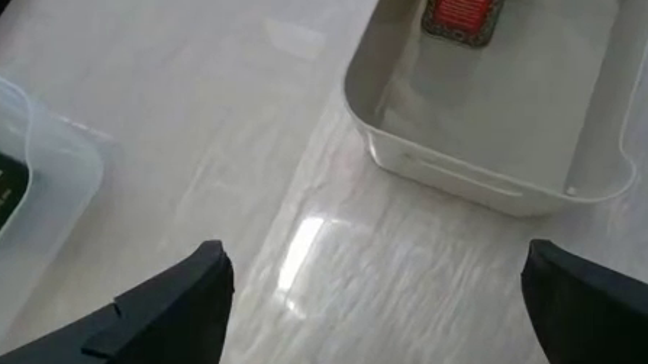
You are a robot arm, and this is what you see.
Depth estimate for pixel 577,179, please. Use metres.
0.269

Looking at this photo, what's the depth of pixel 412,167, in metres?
0.257

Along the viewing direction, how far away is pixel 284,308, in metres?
0.280

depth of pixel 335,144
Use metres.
0.304

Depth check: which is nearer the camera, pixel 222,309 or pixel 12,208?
pixel 222,309

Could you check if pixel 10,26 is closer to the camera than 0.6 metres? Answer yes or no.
yes

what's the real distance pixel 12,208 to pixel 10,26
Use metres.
0.151

